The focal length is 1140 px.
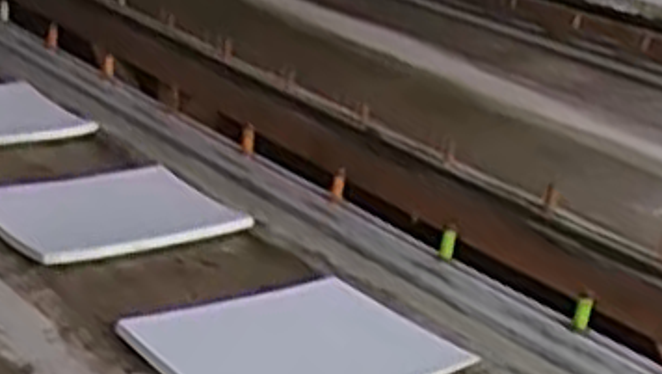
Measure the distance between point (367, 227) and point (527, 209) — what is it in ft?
1.215

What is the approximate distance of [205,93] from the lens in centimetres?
228.2

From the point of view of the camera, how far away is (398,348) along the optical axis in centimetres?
109.1

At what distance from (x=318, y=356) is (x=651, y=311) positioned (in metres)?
0.603

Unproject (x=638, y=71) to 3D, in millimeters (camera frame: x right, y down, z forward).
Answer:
(648, -240, 2467)

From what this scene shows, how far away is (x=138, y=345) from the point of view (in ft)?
3.457

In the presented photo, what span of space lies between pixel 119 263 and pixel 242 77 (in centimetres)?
107.2

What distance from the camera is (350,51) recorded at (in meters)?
2.200

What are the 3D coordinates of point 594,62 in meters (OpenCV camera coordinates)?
(0.570, -0.268, 2.537)

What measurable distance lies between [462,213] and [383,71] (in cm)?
47.7

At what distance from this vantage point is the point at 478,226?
5.501ft

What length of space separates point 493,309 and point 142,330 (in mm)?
370

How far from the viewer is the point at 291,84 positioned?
7.059 ft

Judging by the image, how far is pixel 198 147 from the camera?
1616 mm

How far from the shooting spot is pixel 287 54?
7.325 ft

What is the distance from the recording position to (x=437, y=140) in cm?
187.0

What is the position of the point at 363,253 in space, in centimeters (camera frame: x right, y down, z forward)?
(3.8, 7.9, 135.1)
